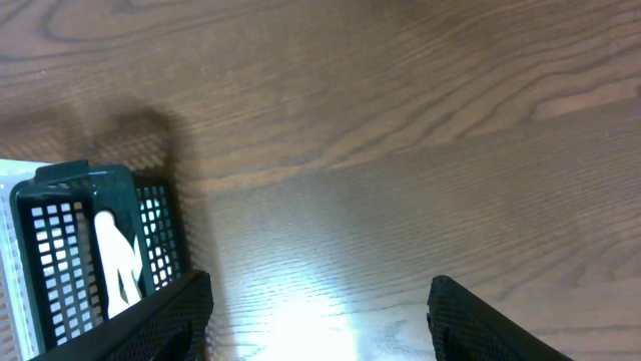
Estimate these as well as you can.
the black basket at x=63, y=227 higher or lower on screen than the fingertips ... Higher
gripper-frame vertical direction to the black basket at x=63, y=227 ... Down
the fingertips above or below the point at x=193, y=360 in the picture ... Above
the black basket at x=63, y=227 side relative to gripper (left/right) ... Left
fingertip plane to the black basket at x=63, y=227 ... 22.5 centimetres
